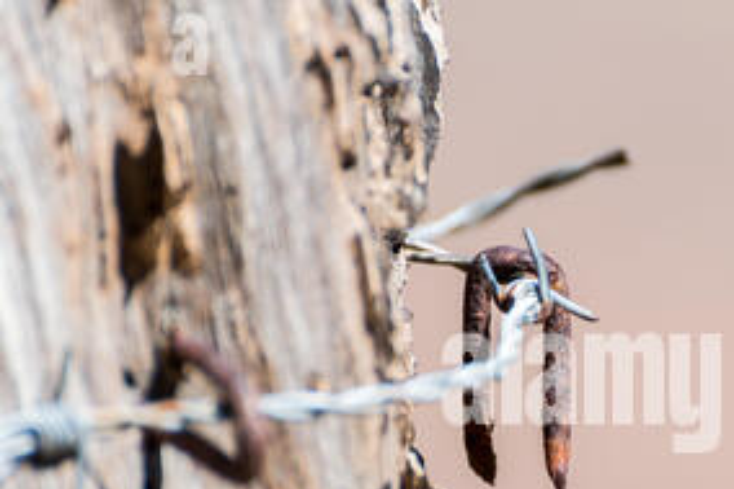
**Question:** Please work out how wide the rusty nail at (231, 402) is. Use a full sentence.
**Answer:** The physical width of the rusty nail at (231, 402) comes out to 13 millimetres.

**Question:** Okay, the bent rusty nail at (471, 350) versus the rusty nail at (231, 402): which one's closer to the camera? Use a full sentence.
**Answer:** Of the bent rusty nail at (471, 350) and the rusty nail at (231, 402), nearest the camera position is the rusty nail.

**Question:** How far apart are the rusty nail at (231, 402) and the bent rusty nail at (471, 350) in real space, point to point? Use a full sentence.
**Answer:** The 3D distance between the rusty nail at (231, 402) and the bent rusty nail at (471, 350) comes to 85 millimetres.

